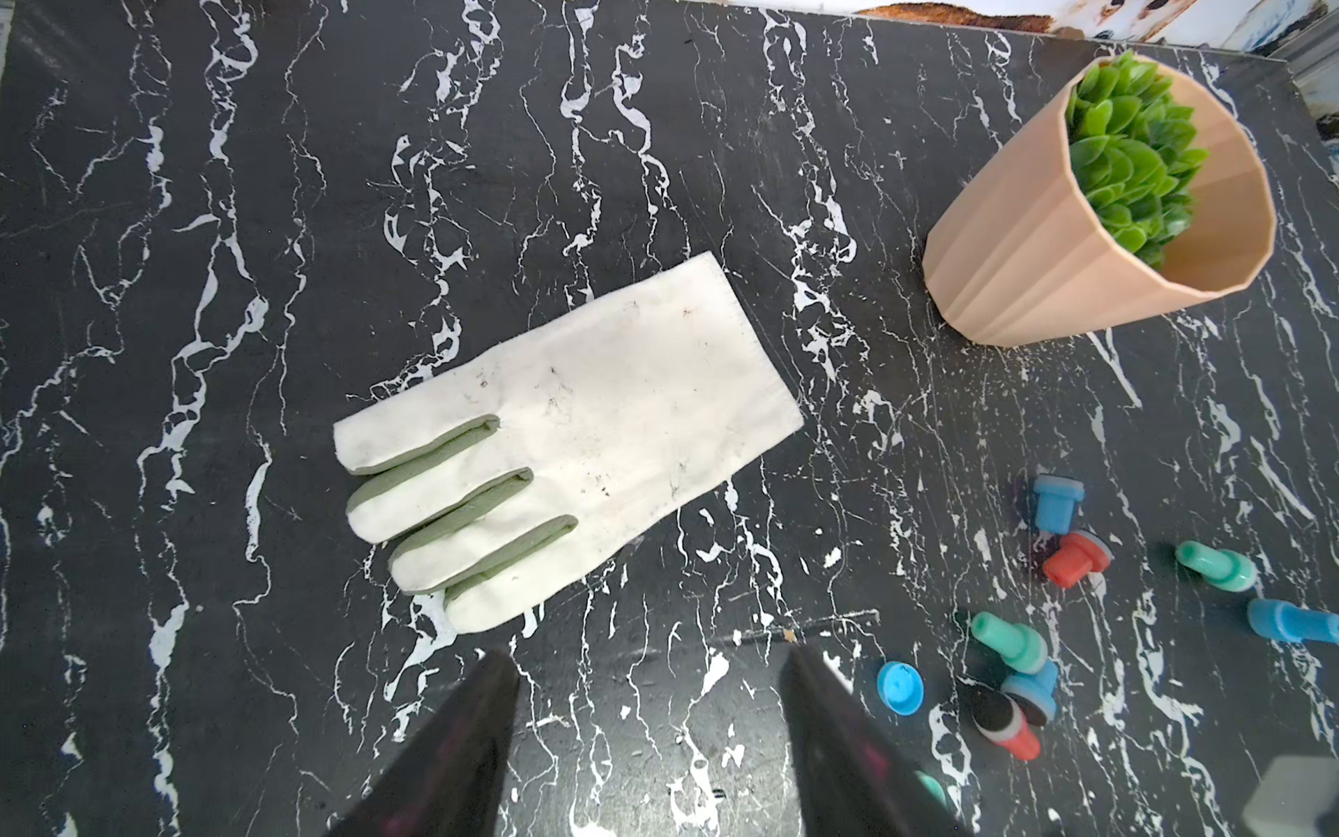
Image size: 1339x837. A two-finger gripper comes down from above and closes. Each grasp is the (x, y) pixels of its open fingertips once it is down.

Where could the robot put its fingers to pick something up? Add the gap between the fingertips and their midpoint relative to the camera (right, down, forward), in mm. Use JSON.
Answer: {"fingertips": [[1041, 462], [1069, 601]], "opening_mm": 88, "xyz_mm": [278, 79, 324]}

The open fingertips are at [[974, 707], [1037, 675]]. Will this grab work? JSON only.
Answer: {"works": false, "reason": "too_narrow"}

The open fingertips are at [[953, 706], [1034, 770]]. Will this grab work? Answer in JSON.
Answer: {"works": true}

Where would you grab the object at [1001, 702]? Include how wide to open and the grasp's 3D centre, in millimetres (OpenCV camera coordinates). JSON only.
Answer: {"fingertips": [[990, 756], [1016, 615]], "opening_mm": 81, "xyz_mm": [220, 162, 294]}

